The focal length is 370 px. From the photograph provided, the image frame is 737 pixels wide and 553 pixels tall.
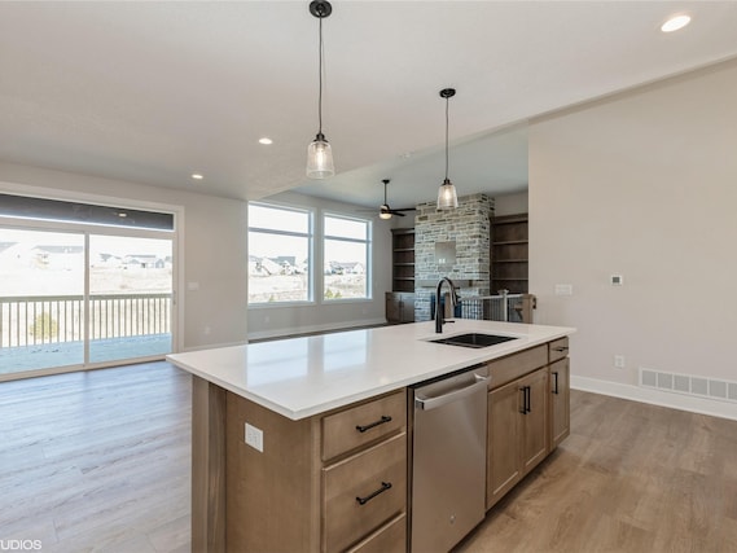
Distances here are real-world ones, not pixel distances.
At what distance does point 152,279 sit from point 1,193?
1.91 metres

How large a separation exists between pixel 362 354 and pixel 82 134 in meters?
3.39

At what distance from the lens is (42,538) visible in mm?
1703

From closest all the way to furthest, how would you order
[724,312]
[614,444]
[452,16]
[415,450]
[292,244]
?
[415,450] < [452,16] < [614,444] < [724,312] < [292,244]

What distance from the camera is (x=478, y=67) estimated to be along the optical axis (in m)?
2.31

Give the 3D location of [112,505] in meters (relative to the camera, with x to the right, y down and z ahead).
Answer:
(-1.43, 1.27, 1.97)

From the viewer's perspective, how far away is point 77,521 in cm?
184

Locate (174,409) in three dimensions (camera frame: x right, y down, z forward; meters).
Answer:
(-1.82, 1.25, 3.34)

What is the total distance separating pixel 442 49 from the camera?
2112 mm

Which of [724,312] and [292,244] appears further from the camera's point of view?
[292,244]

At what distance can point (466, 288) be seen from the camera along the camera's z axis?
7903mm

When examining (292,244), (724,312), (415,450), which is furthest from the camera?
(292,244)

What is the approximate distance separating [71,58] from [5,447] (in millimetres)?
2724

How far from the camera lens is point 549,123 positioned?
14.3 feet

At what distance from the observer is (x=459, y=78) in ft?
7.98

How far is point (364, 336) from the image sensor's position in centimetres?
234

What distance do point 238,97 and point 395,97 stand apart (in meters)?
1.15

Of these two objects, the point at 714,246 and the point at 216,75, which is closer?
the point at 216,75

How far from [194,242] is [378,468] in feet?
17.7

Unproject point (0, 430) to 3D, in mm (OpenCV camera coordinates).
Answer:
(-2960, 1239, 2809)

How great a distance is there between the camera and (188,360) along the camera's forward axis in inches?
64.8

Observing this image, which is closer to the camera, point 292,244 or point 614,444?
point 614,444

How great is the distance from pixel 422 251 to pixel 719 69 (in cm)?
585
